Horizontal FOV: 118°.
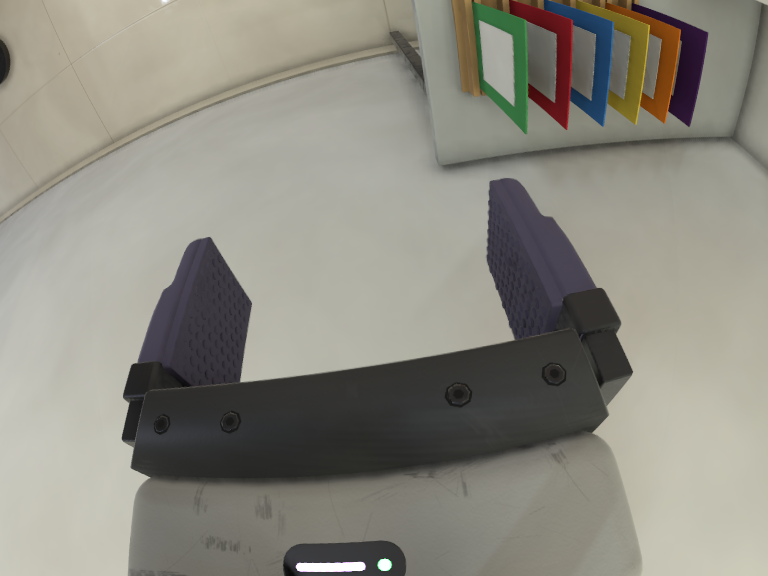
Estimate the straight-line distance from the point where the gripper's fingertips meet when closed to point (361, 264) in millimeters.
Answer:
289

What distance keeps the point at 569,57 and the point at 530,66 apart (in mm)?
85

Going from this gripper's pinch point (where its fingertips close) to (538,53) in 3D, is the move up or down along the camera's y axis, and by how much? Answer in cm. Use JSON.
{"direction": "up", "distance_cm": 22.0}

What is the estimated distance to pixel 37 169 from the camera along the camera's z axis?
108.0 centimetres

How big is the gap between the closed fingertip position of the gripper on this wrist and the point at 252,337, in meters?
0.290

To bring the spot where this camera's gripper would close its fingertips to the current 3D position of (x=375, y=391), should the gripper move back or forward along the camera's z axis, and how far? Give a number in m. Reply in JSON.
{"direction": "back", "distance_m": 0.065}

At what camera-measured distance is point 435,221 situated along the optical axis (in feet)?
1.450

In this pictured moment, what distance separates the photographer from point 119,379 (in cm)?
37.7

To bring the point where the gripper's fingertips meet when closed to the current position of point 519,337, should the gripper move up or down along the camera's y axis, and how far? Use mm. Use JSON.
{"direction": "down", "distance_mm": 29}

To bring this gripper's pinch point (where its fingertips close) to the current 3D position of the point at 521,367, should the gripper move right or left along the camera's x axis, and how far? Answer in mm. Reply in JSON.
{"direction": "right", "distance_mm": 35}

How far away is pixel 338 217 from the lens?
483mm

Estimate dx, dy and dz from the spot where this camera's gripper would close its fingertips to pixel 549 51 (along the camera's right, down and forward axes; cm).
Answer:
(16.6, -20.8, 14.9)

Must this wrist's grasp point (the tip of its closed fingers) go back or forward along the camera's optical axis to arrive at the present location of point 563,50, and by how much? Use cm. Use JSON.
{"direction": "forward", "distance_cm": 12.7}

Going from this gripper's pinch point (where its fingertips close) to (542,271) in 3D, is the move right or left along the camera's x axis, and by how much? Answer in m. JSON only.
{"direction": "right", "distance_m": 0.049}

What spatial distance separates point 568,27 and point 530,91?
0.397ft

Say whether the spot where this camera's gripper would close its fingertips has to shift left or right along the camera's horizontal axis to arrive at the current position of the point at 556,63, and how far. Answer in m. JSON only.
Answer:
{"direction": "right", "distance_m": 0.170}

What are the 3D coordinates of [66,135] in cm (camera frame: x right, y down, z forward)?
(-126.6, -60.8, 102.0)

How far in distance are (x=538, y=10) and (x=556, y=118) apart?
112 millimetres

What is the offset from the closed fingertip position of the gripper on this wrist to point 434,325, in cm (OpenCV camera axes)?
(5.8, 5.0, 21.9)

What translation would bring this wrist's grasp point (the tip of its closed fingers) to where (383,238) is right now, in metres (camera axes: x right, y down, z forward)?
(0.010, -0.044, 0.309)
